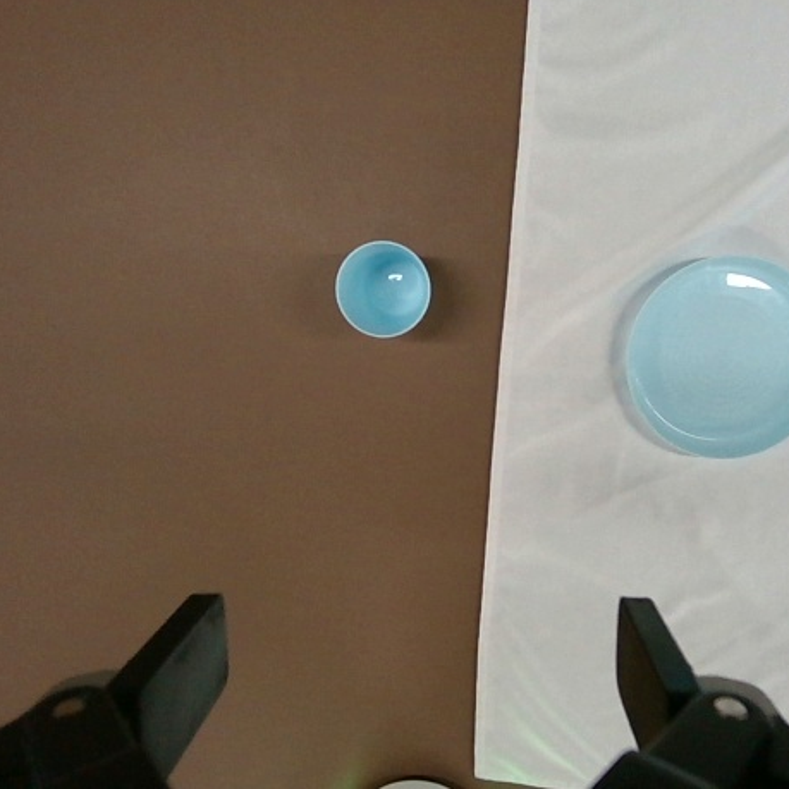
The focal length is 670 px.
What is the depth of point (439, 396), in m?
0.629
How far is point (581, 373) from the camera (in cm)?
62.0
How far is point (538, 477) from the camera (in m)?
0.638
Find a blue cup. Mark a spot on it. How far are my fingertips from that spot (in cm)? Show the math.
Where the fingertips would meet: pixel (420, 635), depth ≈ 16.4 cm
Blue cup: pixel (384, 291), depth ≈ 61.1 cm
Forward = object depth − fingertip depth = 61.1 − 16.4 = 44.7 cm
Right of the fingertips ≈ -6.2 cm
Down from the fingertips ≈ -14.7 cm
Straight-line distance = √(forward² + right² + down²) = √(44.7² + (-6.2)² + (-14.7)²) = 47.5 cm
